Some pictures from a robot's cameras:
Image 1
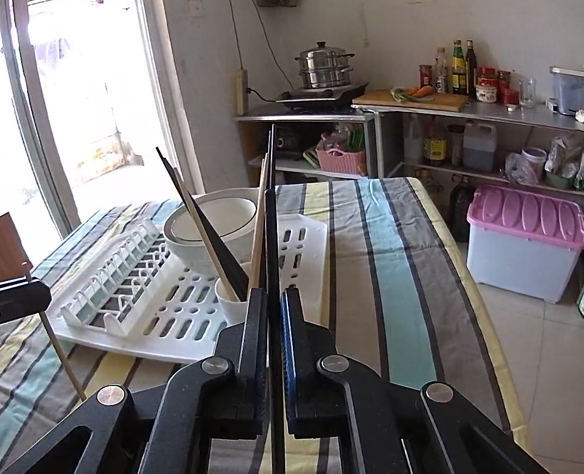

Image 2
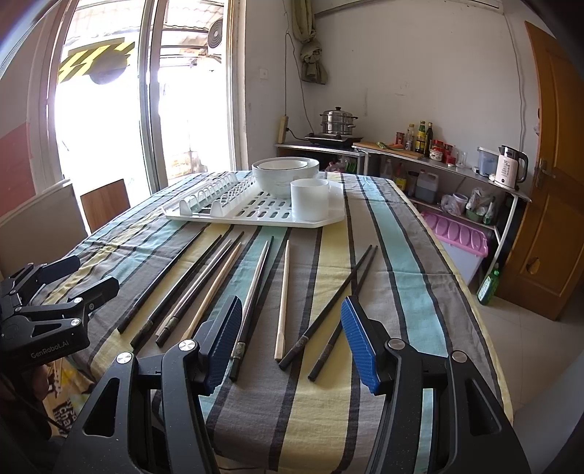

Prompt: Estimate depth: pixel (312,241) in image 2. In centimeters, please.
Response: 35 centimeters

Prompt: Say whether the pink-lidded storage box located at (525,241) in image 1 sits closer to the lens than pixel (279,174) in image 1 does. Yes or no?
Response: yes

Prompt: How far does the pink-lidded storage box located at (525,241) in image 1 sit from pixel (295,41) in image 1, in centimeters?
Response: 156 centimeters

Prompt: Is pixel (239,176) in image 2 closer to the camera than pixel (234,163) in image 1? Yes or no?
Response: yes

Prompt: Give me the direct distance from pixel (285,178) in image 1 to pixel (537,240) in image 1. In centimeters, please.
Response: 135 centimeters

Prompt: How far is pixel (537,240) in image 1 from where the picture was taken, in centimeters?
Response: 99 centimeters

